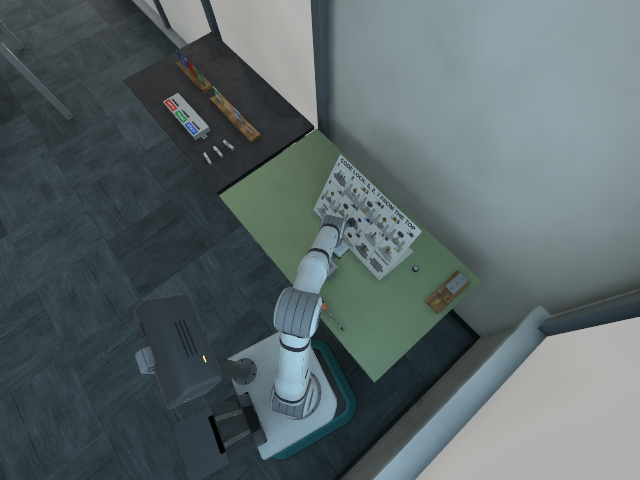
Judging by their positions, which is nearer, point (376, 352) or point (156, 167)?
point (376, 352)

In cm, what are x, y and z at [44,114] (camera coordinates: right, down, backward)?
(-231.3, -105.4, -282.9)

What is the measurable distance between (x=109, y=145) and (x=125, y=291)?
1253mm

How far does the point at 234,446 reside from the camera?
831mm

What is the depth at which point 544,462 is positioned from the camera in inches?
24.45

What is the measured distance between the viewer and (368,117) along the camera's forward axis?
1.469 meters

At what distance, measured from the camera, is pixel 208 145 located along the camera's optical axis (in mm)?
1642

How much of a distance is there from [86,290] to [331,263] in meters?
1.814

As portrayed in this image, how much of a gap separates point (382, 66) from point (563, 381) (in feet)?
3.602

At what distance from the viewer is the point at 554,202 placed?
98.7 centimetres

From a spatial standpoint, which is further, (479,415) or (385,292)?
(385,292)

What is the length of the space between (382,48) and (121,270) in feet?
6.841

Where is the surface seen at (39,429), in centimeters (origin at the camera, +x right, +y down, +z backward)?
(-158.2, 106.9, -190.0)

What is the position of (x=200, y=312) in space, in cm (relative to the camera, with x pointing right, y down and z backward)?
(-75.5, 45.8, -212.9)

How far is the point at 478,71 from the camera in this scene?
3.015ft

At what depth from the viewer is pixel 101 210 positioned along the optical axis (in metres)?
2.445

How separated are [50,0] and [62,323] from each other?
11.250 feet

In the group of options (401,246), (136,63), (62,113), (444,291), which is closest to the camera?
(401,246)

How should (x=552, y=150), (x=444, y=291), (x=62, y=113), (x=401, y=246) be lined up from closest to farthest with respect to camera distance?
(x=552, y=150), (x=401, y=246), (x=444, y=291), (x=62, y=113)

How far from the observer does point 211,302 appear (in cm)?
215.1

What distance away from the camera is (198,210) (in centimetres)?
241.7

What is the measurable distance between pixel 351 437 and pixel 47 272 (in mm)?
2226

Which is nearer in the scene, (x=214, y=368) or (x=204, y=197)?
(x=214, y=368)
